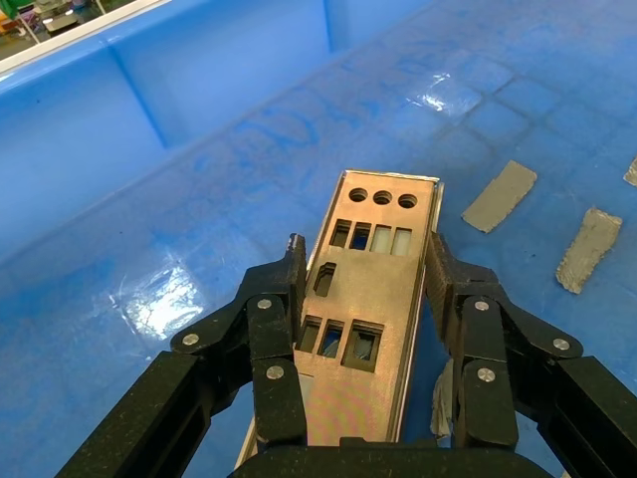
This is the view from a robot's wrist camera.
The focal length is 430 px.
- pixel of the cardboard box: not in this picture
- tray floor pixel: x=222, y=148
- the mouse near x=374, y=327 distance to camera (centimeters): no mouse in this image
